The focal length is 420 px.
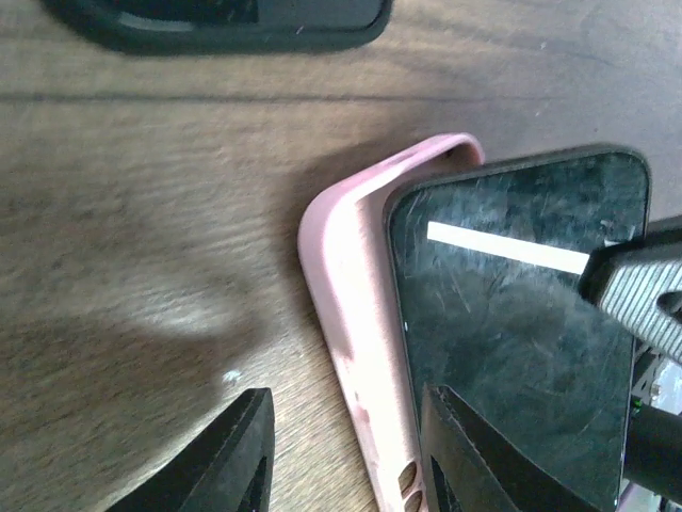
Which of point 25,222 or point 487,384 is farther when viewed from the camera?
point 487,384

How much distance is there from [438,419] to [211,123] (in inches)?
2.99

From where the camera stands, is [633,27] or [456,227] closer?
[456,227]

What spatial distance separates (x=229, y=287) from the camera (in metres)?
0.098

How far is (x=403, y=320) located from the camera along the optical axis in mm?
116

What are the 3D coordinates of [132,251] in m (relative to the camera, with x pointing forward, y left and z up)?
(0.083, 0.042, 0.002)

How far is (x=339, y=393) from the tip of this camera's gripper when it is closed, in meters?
0.035

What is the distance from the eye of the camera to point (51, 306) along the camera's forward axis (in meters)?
0.075

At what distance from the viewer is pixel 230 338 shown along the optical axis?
0.100 m

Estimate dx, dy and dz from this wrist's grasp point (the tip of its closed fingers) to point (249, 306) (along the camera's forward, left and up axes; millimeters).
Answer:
(8, 24, 23)

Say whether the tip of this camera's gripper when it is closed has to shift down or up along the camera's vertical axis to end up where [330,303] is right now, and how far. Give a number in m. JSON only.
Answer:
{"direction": "up", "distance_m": 0.024}

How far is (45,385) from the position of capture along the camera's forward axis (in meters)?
0.076

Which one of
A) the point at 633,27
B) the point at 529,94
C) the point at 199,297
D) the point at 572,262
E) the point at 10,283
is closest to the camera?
the point at 10,283

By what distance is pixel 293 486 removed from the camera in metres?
0.123

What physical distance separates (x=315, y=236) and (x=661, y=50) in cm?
31.8

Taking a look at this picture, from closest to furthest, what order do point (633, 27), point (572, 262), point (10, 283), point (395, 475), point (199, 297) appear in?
point (10, 283) → point (199, 297) → point (572, 262) → point (395, 475) → point (633, 27)

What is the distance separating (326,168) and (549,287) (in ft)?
0.234

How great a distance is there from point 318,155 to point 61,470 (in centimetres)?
8.8

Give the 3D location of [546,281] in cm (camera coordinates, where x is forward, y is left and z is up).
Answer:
(11.8, -5.7, -0.6)

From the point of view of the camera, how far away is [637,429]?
0.323m

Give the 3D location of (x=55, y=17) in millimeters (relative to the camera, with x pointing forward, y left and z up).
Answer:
(69, 48, 40)

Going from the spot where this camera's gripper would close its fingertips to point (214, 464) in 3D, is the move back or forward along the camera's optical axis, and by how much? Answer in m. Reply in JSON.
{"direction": "back", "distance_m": 0.035}

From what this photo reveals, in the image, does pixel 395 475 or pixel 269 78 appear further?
pixel 395 475

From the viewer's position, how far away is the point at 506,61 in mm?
160

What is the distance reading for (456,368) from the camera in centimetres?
12.3
